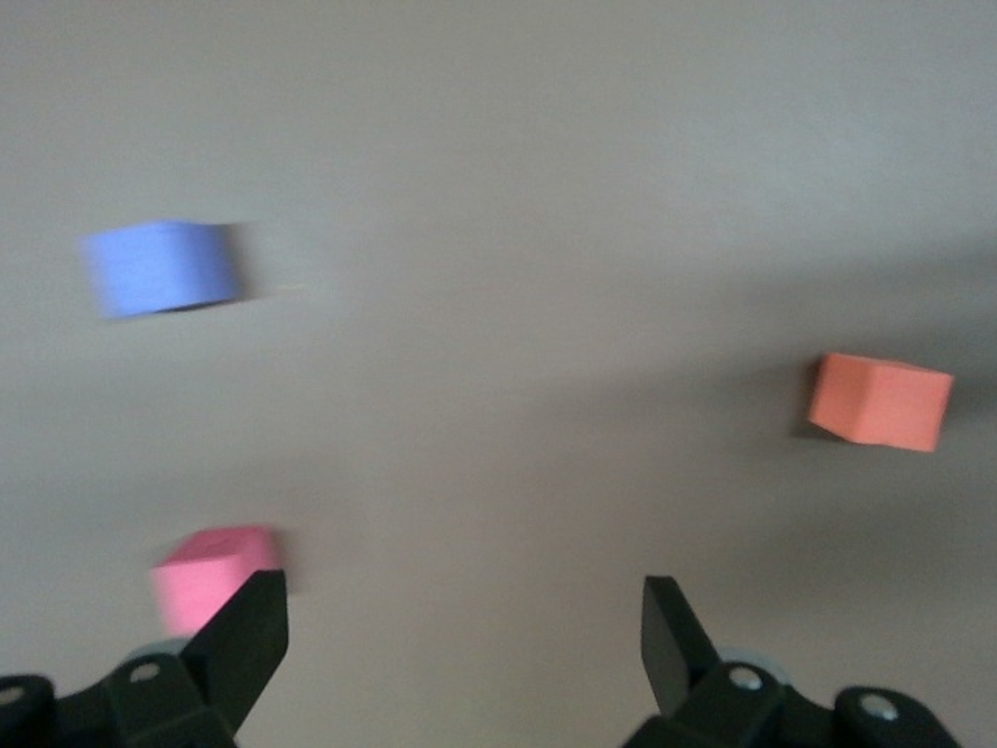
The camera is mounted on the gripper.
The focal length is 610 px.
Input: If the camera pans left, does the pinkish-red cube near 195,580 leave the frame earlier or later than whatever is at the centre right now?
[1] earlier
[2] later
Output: [2] later
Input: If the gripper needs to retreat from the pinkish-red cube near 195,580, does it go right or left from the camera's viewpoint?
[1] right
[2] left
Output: [1] right
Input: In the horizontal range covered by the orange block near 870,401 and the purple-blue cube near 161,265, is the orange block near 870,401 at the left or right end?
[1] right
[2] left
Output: [1] right
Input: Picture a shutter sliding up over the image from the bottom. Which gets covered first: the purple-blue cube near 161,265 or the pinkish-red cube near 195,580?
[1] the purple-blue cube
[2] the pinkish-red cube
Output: [2] the pinkish-red cube
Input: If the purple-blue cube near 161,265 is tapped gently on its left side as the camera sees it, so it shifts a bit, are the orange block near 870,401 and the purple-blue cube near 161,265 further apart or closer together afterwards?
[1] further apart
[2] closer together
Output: [2] closer together
